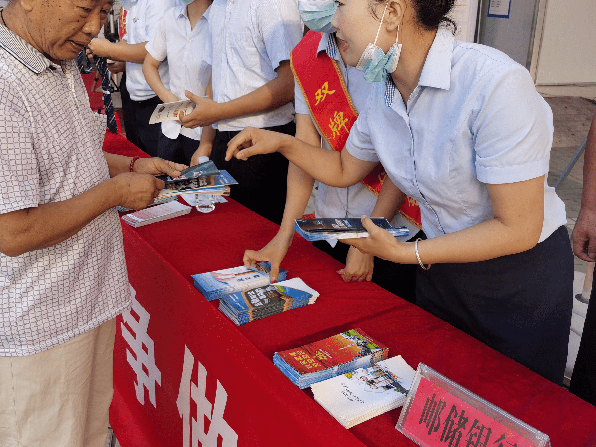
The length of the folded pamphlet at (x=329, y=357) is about 0.20 m.
